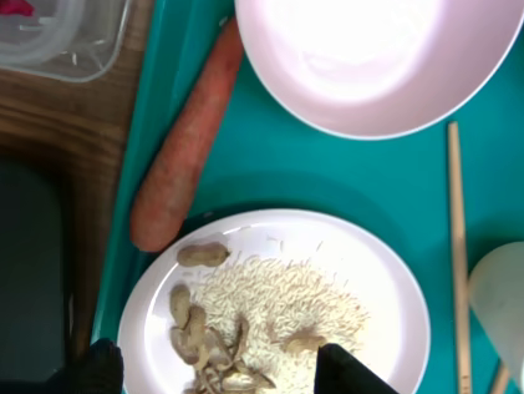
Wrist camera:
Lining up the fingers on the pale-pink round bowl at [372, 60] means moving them 0.078 metres right and 0.053 metres up.
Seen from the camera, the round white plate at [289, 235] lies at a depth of 0.227 metres.
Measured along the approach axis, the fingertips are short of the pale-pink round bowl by 0.148 metres.
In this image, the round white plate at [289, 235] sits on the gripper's right.
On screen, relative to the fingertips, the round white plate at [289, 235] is higher.
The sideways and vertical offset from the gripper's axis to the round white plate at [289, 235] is 0.039 metres right and 0.037 metres down.
